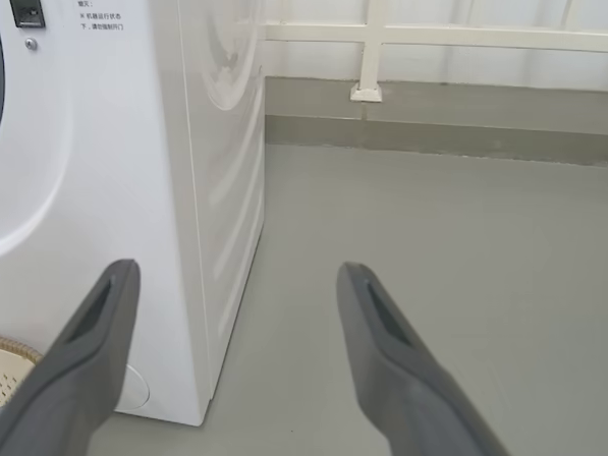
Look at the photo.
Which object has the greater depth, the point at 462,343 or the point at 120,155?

I think the point at 462,343.

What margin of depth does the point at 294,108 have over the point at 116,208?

28.5 inches.

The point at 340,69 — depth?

It's roughly 46.0 inches from the lens.

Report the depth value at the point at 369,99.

The depth is 44.6 inches.

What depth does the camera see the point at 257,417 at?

About 22.4 inches from the camera.

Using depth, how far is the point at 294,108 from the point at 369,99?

~6.7 inches

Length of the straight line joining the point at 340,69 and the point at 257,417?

Around 33.2 inches, point to point.

